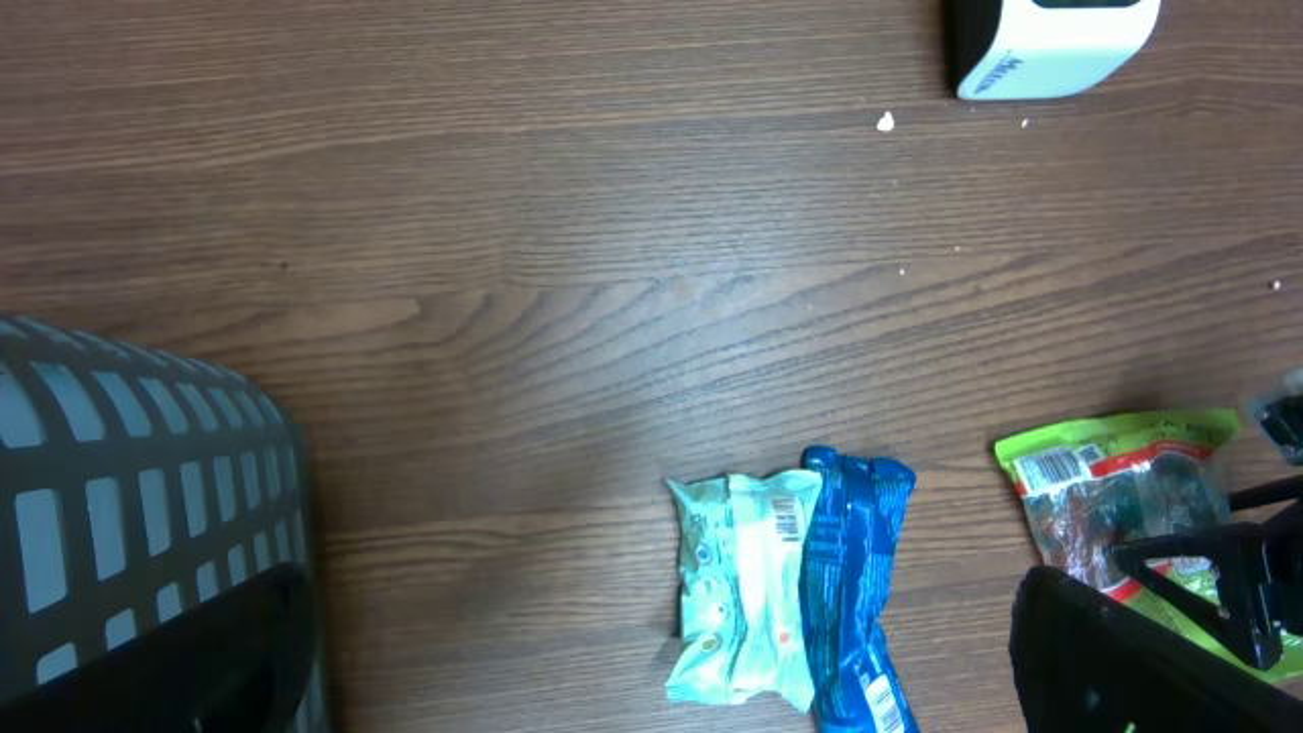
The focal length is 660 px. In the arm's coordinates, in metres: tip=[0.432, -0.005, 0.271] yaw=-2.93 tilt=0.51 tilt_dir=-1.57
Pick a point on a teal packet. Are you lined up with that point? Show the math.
Teal packet: at (744, 516)
Going straight down, the gripper lands at: (594, 446)
Offset right in the picture ≈ 0.080 m
Offset up in the picture ≈ -0.034 m
Picture right, in the arm's axes = (cos(yaw), sin(yaw)) = (cos(-2.93), sin(-2.93)) = (-0.978, -0.210)
Picture up, in the arm's axes = (-sin(yaw), cos(yaw)) = (0.210, -0.978)
Move = offset right × picture right + offset up × picture up = 0.080 × (-0.978, -0.210) + (-0.034) × (0.210, -0.978) = (-0.085, 0.016) m
New position = tip + move = (0.432, -0.005) + (-0.085, 0.016) = (0.347, 0.011) m
Distance to move = √((-0.085)² + 0.016²) = 0.086 m
Lined up (within 0.02 m)? 0.086 ≥ 0.02, so no
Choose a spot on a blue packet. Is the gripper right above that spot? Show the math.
Blue packet: at (829, 597)
Going straight down, the gripper lands at: (594, 446)
Offset right in the picture ≈ 0.124 m
Offset up in the picture ≈ -0.078 m
Picture right, in the arm's axes = (cos(yaw), sin(yaw)) = (cos(-2.93), sin(-2.93)) = (-0.978, -0.210)
Picture up, in the arm's axes = (-sin(yaw), cos(yaw)) = (0.210, -0.978)
Move = offset right × picture right + offset up × picture up = 0.124 × (-0.978, -0.210) + (-0.078) × (0.210, -0.978) = (-0.138, 0.050) m
New position = tip + move = (0.432, -0.005) + (-0.138, 0.050) = (0.294, 0.045) m
Distance to move = √((-0.138)² + 0.050²) = 0.147 m
Lined up (within 0.02 m)? 0.147 ≥ 0.02, so no
